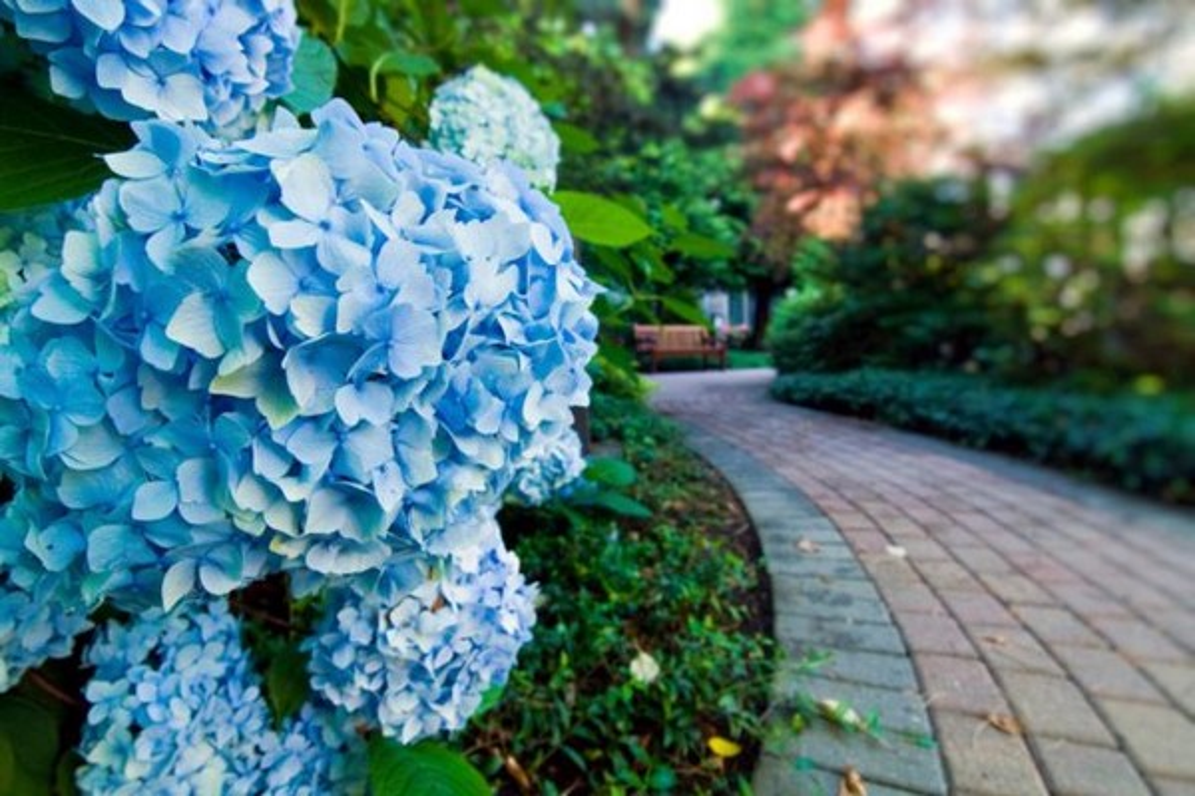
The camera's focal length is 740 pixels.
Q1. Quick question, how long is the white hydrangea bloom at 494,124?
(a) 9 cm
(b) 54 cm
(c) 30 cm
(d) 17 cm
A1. (d)

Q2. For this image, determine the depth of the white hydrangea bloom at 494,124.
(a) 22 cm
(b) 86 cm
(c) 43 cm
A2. (b)

